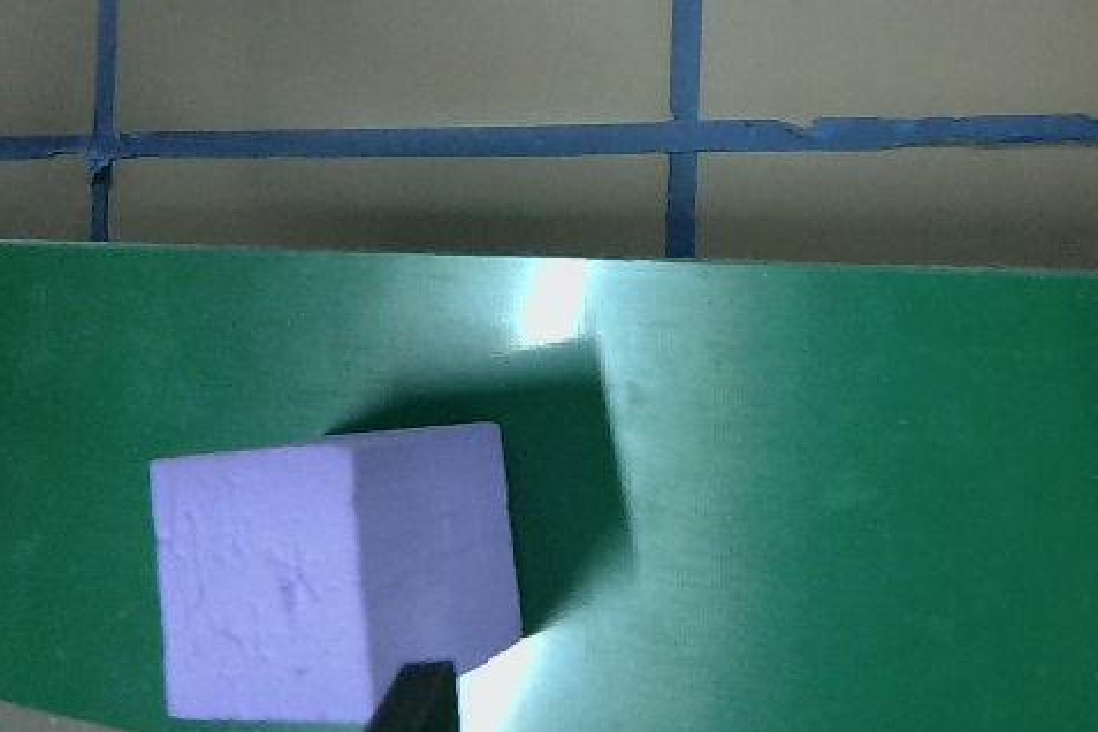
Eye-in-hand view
Could you tell me the width of the purple block? I need it in cm.
approx. 8.2 centimeters
the depth at the purple block? I need it in cm.
approx. 23.6 centimeters
